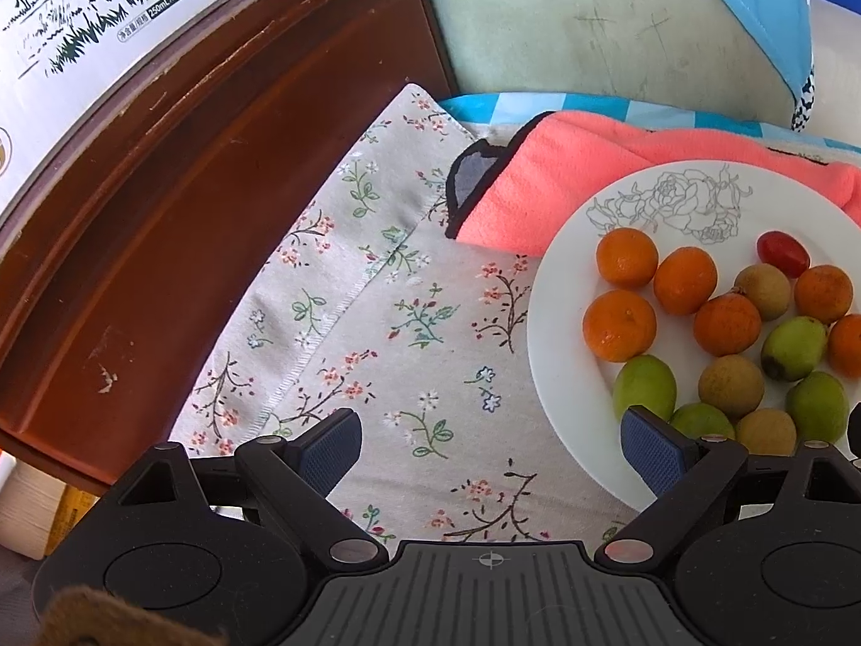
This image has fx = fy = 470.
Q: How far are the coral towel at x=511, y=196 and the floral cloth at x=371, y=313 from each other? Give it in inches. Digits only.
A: 4.3
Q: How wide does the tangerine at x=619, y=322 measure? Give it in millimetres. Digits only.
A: 34
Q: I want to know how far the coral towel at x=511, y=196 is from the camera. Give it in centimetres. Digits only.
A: 26.4
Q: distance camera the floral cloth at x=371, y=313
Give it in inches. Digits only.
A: 11.0
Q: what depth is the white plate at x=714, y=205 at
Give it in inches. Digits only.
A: 9.6
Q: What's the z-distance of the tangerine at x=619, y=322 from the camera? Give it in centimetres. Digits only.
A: 19.9
